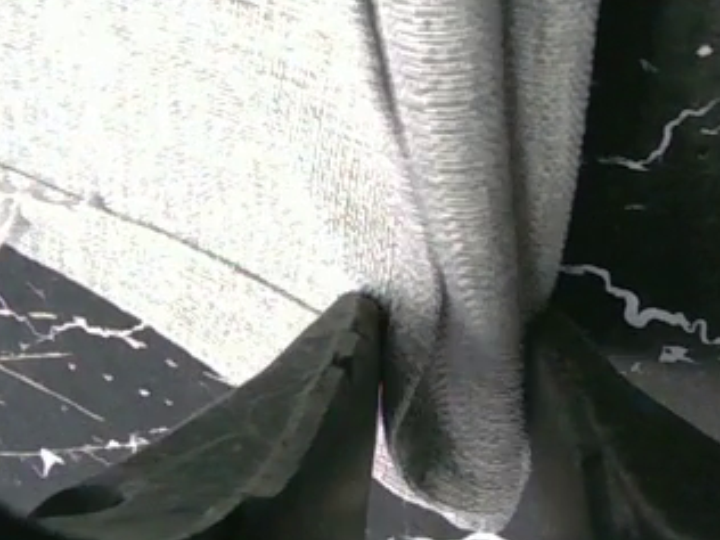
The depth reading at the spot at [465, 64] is 11.8 cm.
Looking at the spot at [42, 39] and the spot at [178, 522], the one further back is the spot at [42, 39].
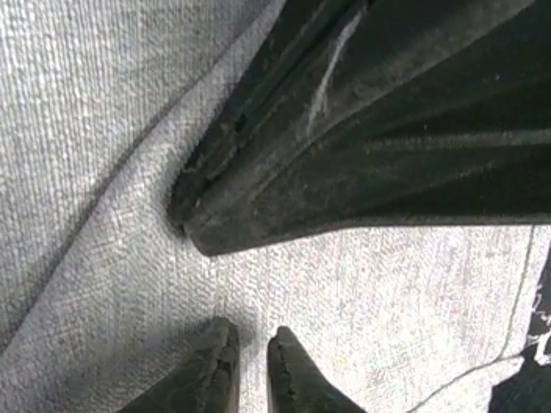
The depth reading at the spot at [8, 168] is 10.5 cm.
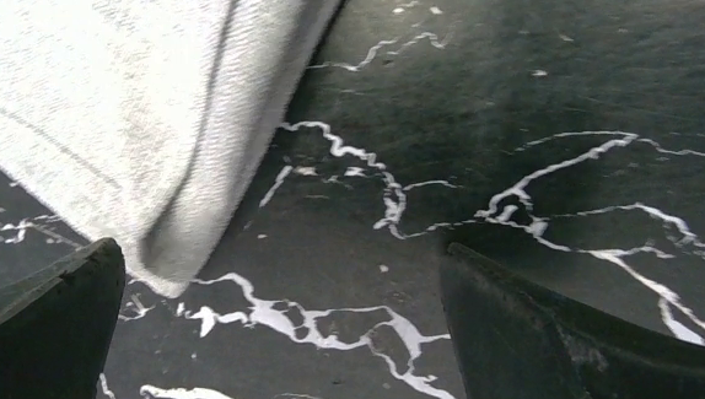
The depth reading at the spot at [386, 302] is 17.0 cm.
